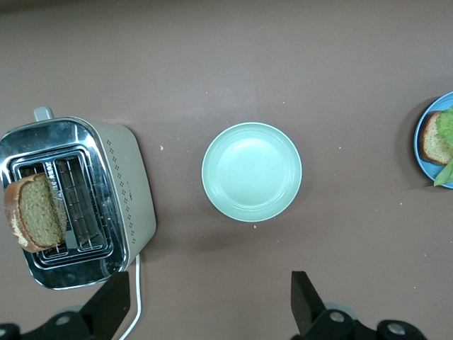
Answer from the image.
> What is the lateral distance, with direction, from the gripper tips to the slice seen at column 35, row 213?
0.251 m to the left
> What is the lateral distance, with direction, from the gripper tips to the toaster seen at column 128, row 205?
0.147 m to the left
> Along the approach vector, what's the offset from the TCP to the slice seen at column 35, row 213?
0.202 m
> The toaster seen at column 128, row 205: still ahead of the fingertips after they advance 0.12 m in the direction they face?
yes
